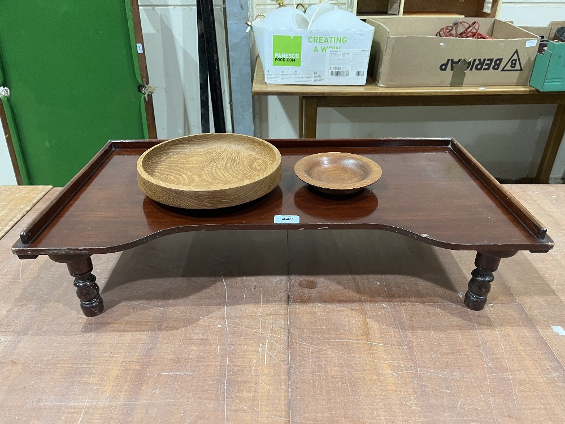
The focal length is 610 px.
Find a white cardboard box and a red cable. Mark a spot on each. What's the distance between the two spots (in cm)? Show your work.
White cardboard box: pixel (314, 56), depth ≈ 210.1 cm
Red cable: pixel (463, 31), depth ≈ 228.2 cm
Difference in the image plane ≈ 58.1 cm
Depth difference = 228.2 - 210.1 = 18.1 cm
Total distance = √(difference in the image plane² + depth difference²) = √(58.1² + 18.1²) = 60.9 cm
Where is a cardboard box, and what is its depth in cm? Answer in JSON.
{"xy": [450, 55], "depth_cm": 209.0}
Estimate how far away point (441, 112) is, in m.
2.628
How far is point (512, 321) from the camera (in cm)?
160.7
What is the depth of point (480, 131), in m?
2.693
